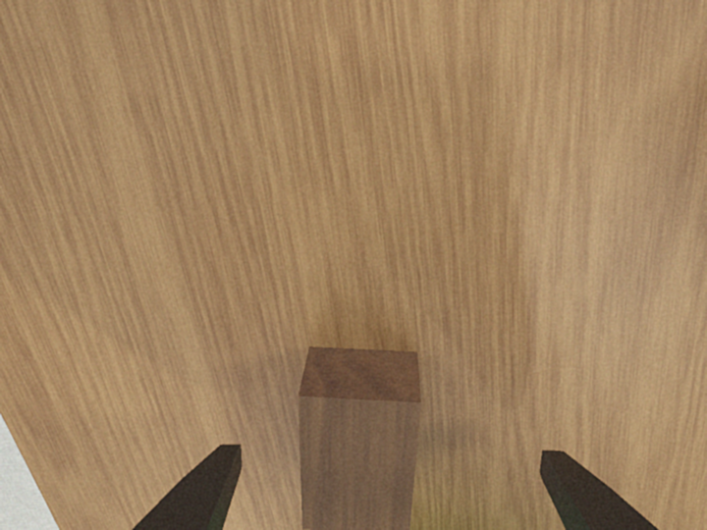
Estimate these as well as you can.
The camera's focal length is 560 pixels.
The distance between the camera and the block at pixel 358,438 comes out to 0.148 metres.
Taking depth into account, the block at pixel 358,438 and the spot at pixel 318,524 are 0.036 metres apart.
In this image, the depth of the spot at pixel 111,64 is roughly 0.131 metres.
Looking through the camera, the spot at pixel 100,502 is about 0.197 metres away.
The image puts the spot at pixel 67,288 at a depth of 0.159 metres.
